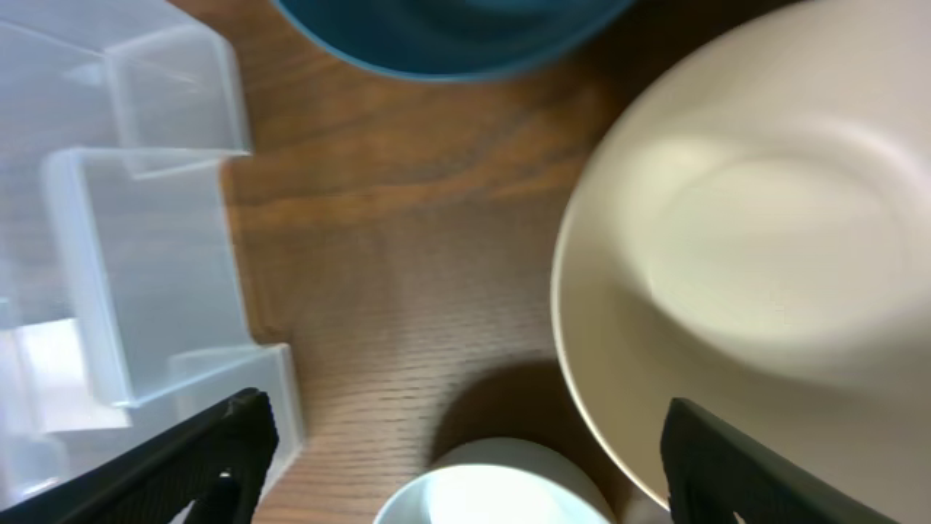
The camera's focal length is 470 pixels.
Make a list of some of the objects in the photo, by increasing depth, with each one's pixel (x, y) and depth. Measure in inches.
- beige bowl: [748, 243], 7.6 in
- white cup: [489, 481], 9.2 in

